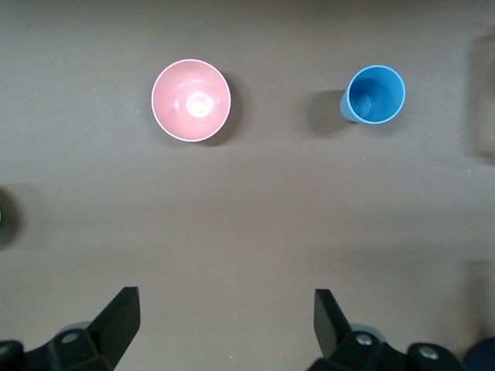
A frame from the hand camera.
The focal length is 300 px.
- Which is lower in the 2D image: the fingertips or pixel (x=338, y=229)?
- The fingertips
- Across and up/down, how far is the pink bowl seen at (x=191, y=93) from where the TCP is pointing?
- Left: 9.0cm, then up: 18.3cm
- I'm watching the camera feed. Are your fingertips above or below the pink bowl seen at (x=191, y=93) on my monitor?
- Below
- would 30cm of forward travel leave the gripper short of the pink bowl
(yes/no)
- Yes
